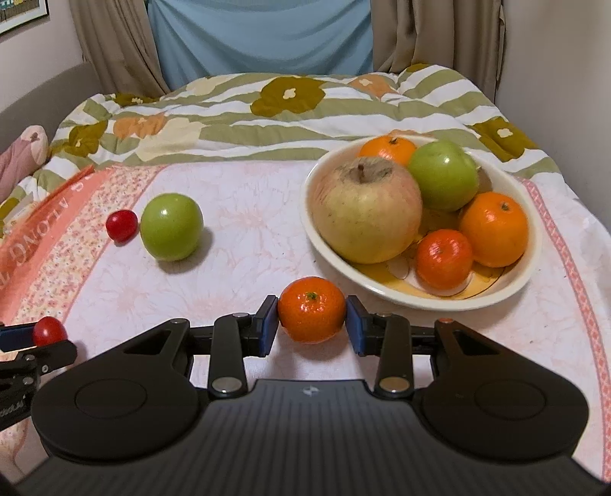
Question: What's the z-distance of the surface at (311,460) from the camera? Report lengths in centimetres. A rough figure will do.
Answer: 4cm

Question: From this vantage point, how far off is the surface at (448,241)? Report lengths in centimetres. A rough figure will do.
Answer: 17cm

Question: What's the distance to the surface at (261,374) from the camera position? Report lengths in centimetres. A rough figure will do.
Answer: 16cm

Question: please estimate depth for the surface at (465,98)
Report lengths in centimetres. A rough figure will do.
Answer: 80cm

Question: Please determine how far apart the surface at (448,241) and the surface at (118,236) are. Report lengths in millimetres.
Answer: 286mm

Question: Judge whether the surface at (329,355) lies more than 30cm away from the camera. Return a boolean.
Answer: false

